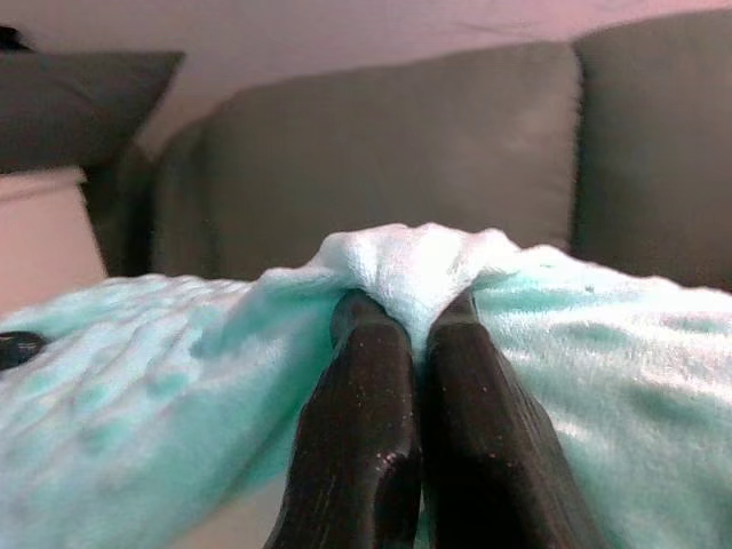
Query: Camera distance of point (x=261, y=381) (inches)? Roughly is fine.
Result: Approximately 4 in.
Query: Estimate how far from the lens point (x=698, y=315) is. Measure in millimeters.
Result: Estimated at 96 mm.
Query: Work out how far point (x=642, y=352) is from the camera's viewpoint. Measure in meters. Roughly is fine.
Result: About 0.09 m.
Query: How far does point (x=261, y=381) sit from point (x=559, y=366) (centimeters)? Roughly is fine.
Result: Straight line: 6 cm.
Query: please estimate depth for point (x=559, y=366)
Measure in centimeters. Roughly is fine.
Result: Looks like 9 cm.
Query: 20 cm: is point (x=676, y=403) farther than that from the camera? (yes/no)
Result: No.
